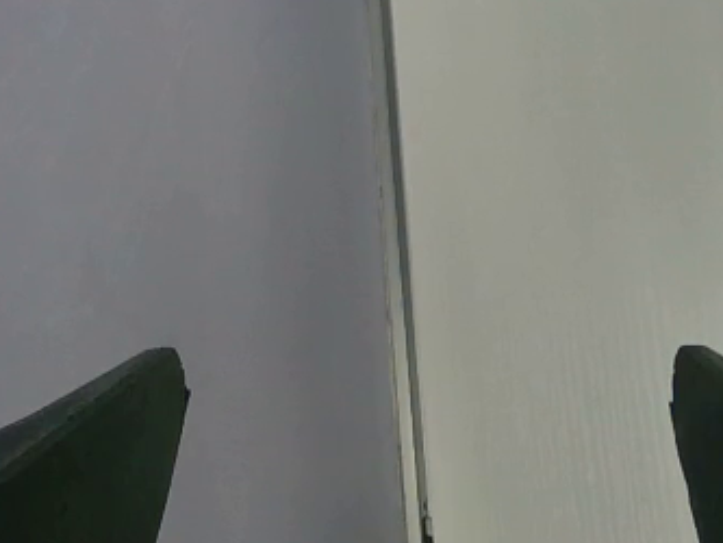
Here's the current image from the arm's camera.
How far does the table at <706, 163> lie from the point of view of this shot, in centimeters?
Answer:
35.1 cm
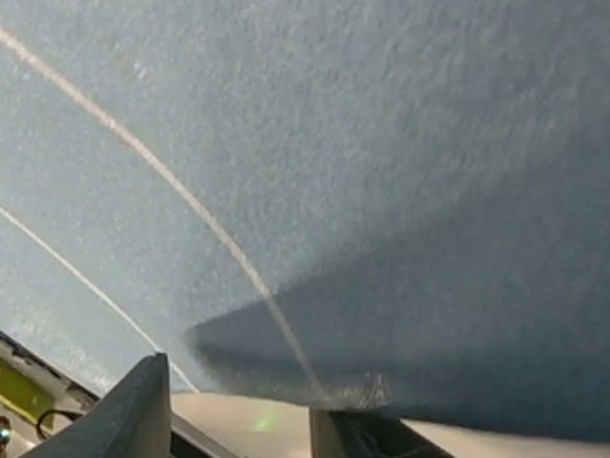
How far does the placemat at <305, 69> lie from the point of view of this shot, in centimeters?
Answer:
7.1 cm
